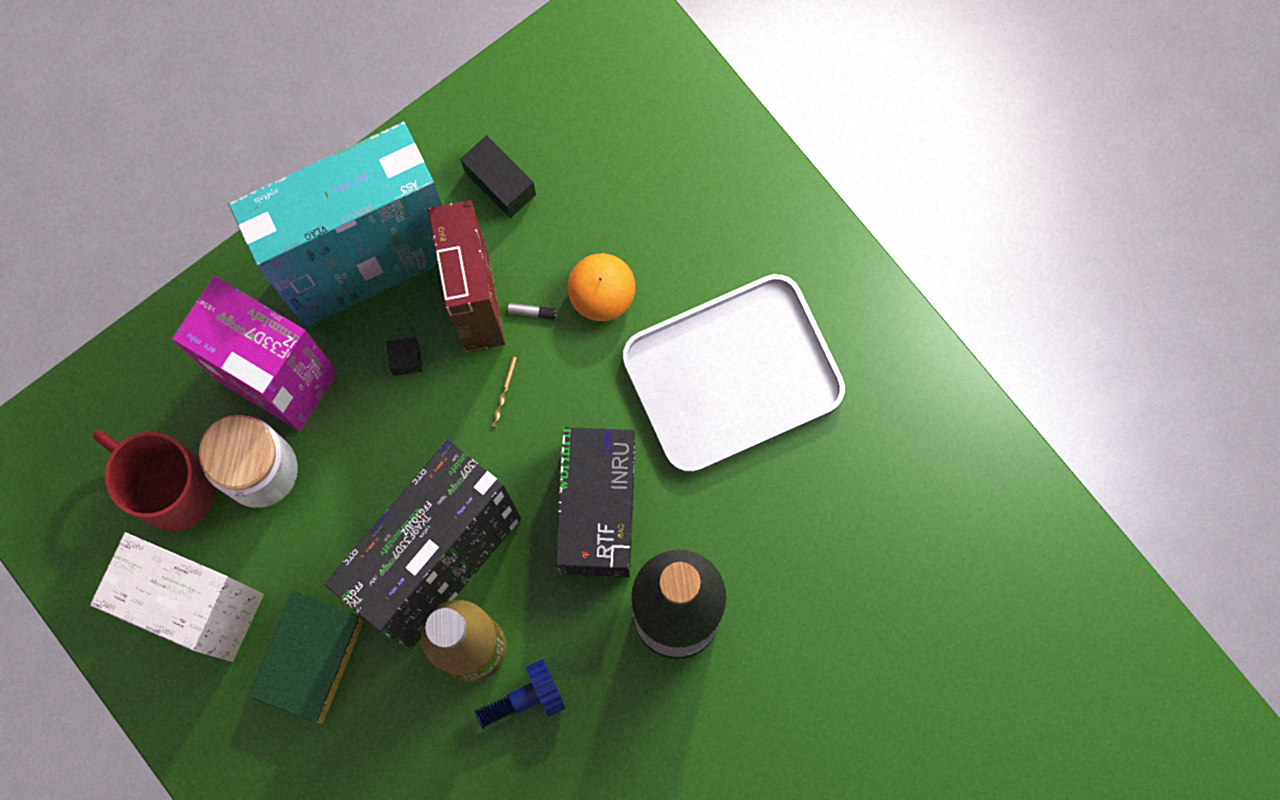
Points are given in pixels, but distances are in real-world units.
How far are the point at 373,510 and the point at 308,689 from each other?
0.172m

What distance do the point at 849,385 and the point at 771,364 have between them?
7.4cm

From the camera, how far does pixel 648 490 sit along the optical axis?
176.2 centimetres

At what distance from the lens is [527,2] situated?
2785 mm

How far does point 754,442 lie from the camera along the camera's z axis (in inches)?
68.89

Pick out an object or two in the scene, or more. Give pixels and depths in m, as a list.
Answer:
- tray (733, 374): 1.779 m
- box (426, 545): 1.550 m

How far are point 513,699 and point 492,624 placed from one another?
11.2cm

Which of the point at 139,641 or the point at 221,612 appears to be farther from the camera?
the point at 139,641

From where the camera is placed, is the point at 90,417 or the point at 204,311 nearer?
the point at 204,311

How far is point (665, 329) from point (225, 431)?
40.7 centimetres

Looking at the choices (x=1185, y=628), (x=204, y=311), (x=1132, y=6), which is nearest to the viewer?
(x=204, y=311)

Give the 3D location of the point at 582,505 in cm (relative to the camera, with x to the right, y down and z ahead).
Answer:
(-5.0, 9.1, 168.4)

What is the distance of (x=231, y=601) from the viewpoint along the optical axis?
164.4cm

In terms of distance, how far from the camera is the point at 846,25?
277.3cm

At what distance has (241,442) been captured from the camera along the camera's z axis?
1668mm

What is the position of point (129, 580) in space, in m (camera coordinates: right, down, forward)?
(-0.419, 0.148, 1.599)

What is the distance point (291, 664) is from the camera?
66.97 inches

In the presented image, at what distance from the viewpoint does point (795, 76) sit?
275.9 cm
